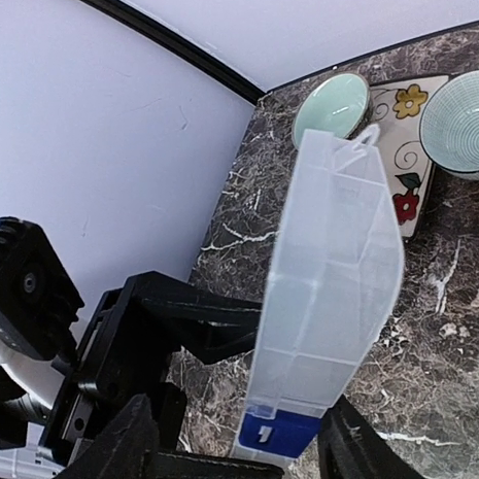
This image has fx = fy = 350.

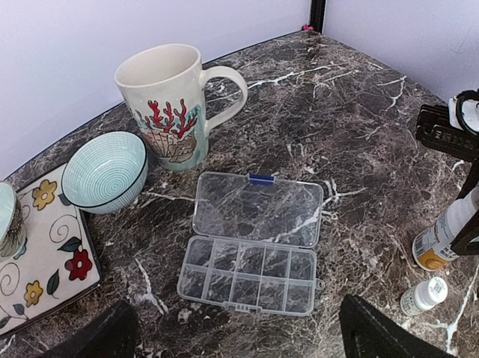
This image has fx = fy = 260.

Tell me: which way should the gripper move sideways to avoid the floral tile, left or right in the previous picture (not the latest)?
left
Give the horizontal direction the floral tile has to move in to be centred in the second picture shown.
right
